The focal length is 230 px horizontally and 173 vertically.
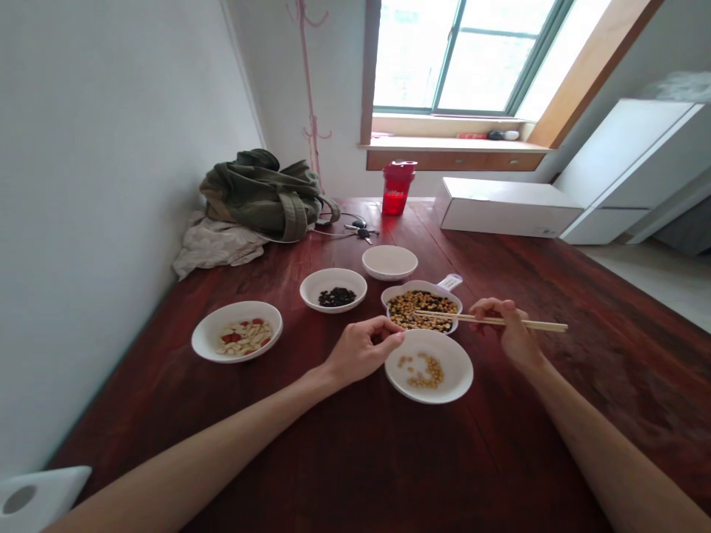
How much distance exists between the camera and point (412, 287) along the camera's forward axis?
470 mm

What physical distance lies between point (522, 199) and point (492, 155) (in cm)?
167.4

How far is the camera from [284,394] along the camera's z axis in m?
0.28

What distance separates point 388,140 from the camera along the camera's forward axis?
1.69m

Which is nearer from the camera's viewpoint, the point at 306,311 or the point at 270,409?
the point at 270,409

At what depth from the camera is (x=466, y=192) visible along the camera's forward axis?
63.9cm

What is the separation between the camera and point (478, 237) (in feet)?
2.21

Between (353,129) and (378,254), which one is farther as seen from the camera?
(353,129)

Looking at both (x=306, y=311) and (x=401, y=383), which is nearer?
(x=401, y=383)

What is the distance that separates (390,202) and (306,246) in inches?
12.93

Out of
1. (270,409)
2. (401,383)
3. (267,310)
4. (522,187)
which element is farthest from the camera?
(522,187)

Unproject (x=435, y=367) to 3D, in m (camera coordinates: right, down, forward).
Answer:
(0.121, 0.202, 0.354)

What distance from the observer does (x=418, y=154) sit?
1738mm

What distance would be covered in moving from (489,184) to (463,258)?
1.184ft

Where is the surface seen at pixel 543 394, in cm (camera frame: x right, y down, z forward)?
(23.7, 21.4, 29.0)

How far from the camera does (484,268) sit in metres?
0.55

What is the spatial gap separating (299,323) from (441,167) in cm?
206.1

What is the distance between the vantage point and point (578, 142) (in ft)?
5.43

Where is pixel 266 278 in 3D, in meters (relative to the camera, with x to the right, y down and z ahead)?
(-0.191, 0.035, 0.515)

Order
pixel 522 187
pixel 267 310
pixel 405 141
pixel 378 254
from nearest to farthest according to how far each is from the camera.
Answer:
pixel 267 310 < pixel 378 254 < pixel 522 187 < pixel 405 141

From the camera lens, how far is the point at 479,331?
37.1 centimetres

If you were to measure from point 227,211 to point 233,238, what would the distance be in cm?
9.1

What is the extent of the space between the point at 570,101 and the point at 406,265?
239.8 centimetres
